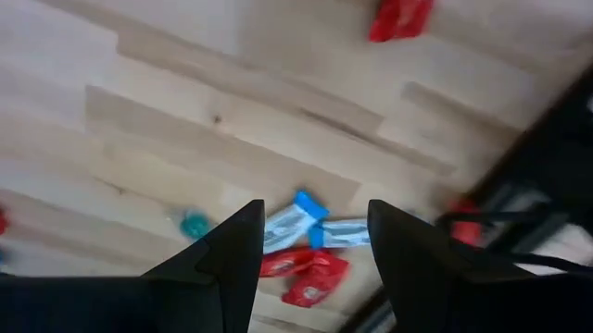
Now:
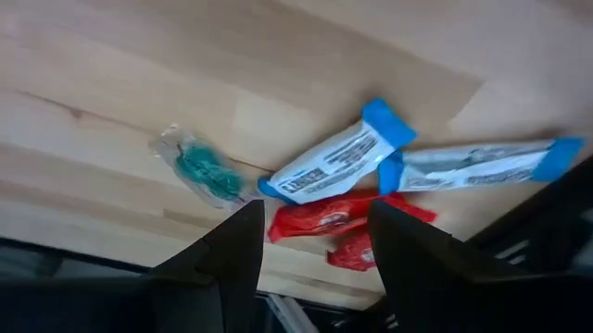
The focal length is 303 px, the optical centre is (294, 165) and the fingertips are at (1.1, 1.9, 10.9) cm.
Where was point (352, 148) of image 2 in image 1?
[290, 219]
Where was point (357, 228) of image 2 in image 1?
[299, 272]
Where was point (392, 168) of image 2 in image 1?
[317, 232]
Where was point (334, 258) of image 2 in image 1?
[286, 297]
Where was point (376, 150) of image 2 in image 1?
[305, 220]
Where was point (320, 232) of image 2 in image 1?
[274, 275]
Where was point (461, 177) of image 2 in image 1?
[358, 238]
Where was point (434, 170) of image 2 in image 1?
[341, 233]
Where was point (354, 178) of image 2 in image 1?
[293, 237]
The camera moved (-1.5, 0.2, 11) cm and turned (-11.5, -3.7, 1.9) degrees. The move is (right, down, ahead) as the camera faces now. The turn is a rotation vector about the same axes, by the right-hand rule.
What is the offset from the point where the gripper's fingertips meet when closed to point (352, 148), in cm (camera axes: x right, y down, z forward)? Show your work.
Match in image 1: (290, 219)
Lens distortion: small
With the camera's turn undone = (290, 219) rotated by (11.5, 3.7, -1.9) degrees = (310, 157)
Disparity in x = 310 − 352 = -42 px
Pixels from centre = 310 − 294 = 16 px
Depth = (focal length × move right − pixels from centre × move ahead) ÷ disparity = (303 × (-1.5) − 16 × 11) ÷ (-42) = (-454.5 − 176) ÷ (-42) = -630.5 ÷ (-42) = 15.0 cm
Right of the camera = (x − centre x) × depth ÷ focal length = (352 − 294) × 15.0 ÷ 303 = 2.9 cm
Down from the camera = (y − centre y) × depth ÷ focal length = (148 − 165) × 15.0 ÷ 303 = -0.8 cm
From the fingertips = (right, down, depth) − fingertips = (2.9, -0.8, 15.0) − (1.1, 1.9, 10.9) = (1.8, -2.7, 4.1) cm
Between the fingers? no
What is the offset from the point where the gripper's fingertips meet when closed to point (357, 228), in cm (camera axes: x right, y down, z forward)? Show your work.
Match in image 1: (299, 272)
Lens distortion: small
With the camera's turn undone = (299, 272) rotated by (11.5, 3.7, -1.9) degrees = (320, 207)
Disparity in x = 320 − 357 = -37 px
Pixels from centre = 320 − 294 = 26 px
Depth = (focal length × move right − pixels from centre × move ahead) ÷ disparity = (303 × (-1.5) − 26 × 11) ÷ (-37) = (-454.5 − 286) ÷ (-37) = -740.5 ÷ (-37) = 20.0 cm
Right of the camera = (x − centre x) × depth ÷ focal length = (357 − 294) × 20.0 ÷ 303 = 4.2 cm
Down from the camera = (y − centre y) × depth ÷ focal length = (228 − 165) × 20.0 ÷ 303 = 4.2 cm
From the fingertips = (right, down, depth) − fingertips = (4.2, 4.2, 20.0) − (1.1, 1.9, 10.9) = (3.1, 2.3, 9.1) cm
Between the fingers? no
